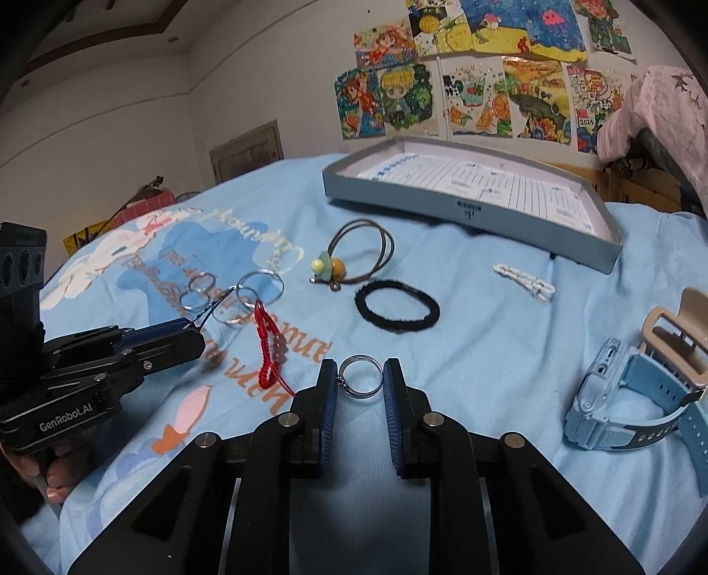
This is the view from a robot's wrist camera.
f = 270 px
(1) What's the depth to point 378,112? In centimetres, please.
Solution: 105.1 cm
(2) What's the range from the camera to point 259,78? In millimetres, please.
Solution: 1233 mm
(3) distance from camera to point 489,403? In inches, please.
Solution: 4.2 in
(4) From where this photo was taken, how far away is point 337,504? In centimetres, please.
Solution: 7.6 cm
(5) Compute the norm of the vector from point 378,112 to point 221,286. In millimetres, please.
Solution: 1205 mm
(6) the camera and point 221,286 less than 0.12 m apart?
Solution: no
